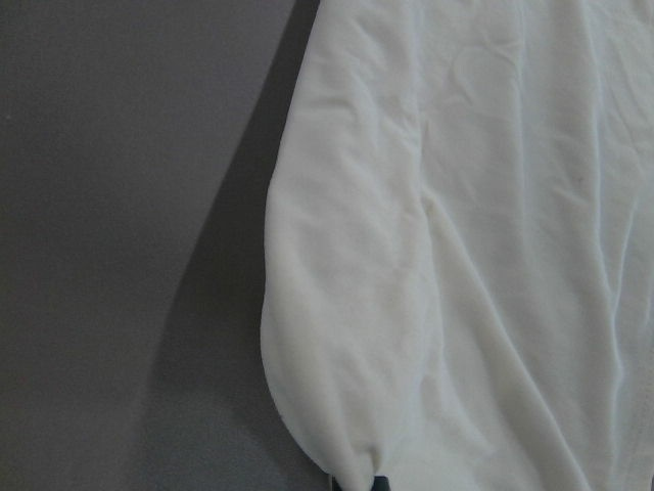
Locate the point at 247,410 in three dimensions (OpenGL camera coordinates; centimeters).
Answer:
(-3.1, -6.4, -18.7)

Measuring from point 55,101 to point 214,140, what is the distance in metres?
0.054

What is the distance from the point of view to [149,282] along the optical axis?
0.174 metres

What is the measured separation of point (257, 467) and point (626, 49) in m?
0.302

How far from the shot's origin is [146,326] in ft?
0.568

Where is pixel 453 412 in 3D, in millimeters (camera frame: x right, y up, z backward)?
(57, -75, -217)

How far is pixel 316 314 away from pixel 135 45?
0.384ft

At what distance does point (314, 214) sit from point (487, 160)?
10.5 cm

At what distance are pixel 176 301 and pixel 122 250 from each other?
0.087 feet

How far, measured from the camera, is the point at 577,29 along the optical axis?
25.8cm

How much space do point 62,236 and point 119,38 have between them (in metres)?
0.074

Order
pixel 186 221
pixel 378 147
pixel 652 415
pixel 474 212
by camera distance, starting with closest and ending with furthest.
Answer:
pixel 186 221, pixel 378 147, pixel 474 212, pixel 652 415

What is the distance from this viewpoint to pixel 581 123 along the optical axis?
258 mm

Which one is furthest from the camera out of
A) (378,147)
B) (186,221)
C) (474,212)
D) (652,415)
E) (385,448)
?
(652,415)

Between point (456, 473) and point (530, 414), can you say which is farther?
point (530, 414)

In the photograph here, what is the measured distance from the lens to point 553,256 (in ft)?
0.818

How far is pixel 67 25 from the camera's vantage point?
16.4 centimetres

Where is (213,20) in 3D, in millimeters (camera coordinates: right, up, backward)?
(-44, 88, -184)

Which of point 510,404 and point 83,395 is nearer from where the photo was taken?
point 83,395

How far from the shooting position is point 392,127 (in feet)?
0.677

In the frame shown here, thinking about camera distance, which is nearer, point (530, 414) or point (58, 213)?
point (58, 213)

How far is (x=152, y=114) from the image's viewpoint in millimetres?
175

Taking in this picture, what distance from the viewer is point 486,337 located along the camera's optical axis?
9.01 inches
